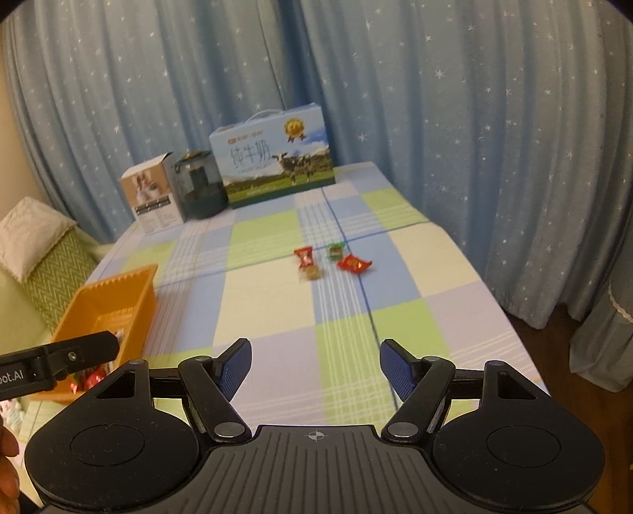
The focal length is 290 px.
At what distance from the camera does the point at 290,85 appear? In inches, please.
28.5 inches.

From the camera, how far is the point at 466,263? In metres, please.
0.416 metres.

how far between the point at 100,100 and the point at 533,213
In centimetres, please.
174.6 centimetres.

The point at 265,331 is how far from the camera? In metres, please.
0.395 metres.

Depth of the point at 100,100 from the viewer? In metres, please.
0.809 metres.

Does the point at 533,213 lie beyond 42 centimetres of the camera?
Yes.

